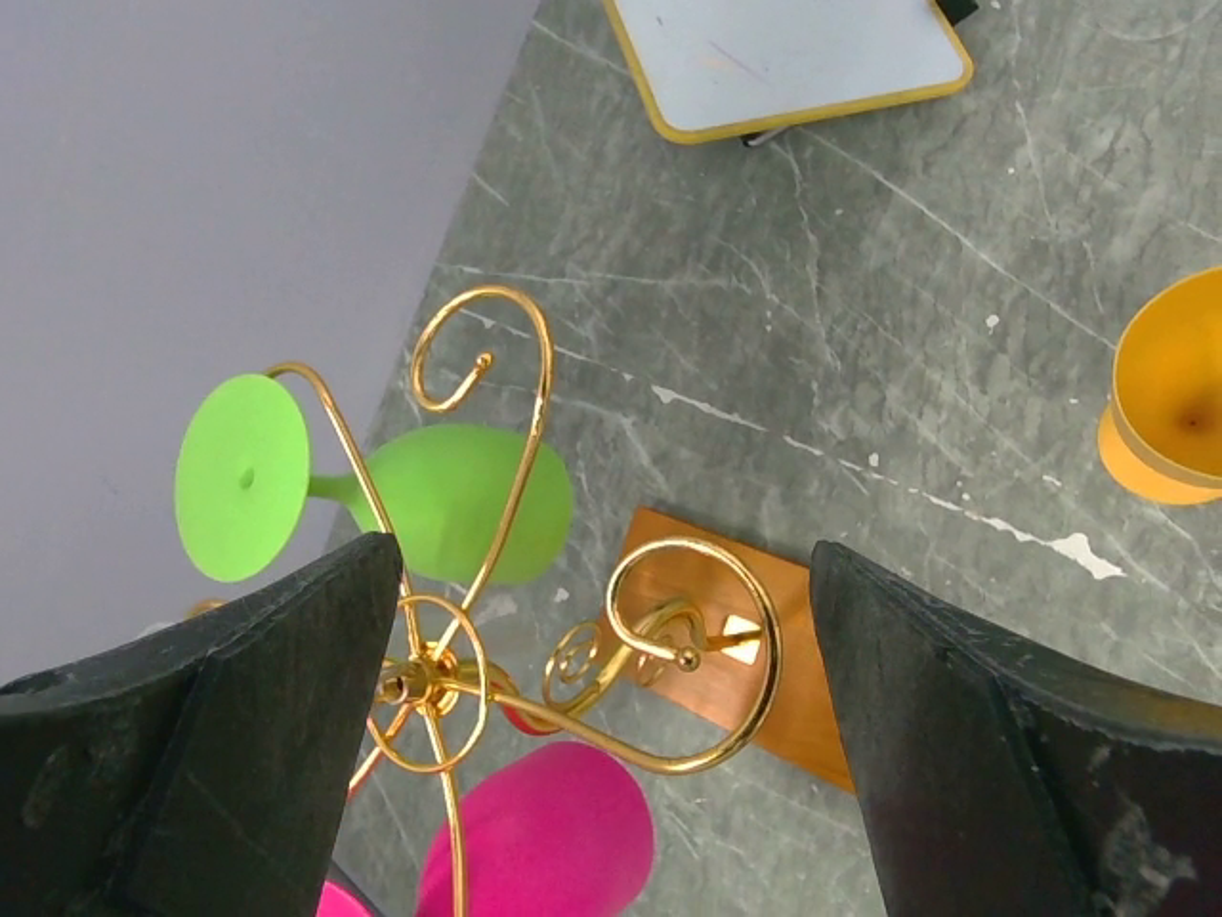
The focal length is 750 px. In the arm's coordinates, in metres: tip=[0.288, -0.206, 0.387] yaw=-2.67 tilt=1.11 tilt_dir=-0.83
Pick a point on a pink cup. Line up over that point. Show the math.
Pink cup: at (558, 822)
Going straight down, the gripper lands at: (905, 584)
Gap right in the picture ~ -0.108 m
Gap up in the picture ~ -0.100 m
Picture right, in the arm's axes = (cos(yaw), sin(yaw)) = (cos(-2.67), sin(-2.67)) = (-0.891, -0.454)
Picture up, in the arm's axes = (-sin(yaw), cos(yaw)) = (0.454, -0.891)
Move = gap right * picture right + gap up * picture up = -0.108 * (-0.891, -0.454) + (-0.100) * (0.454, -0.891) = (0.051, 0.138) m
New position = tip + move = (0.288, -0.206) + (0.051, 0.138) = (0.339, -0.068) m
Distance to move = sqrt(0.051**2 + 0.138**2) = 0.147 m
Already lined up (within 0.02 m)? 0.147 >= 0.02, so no
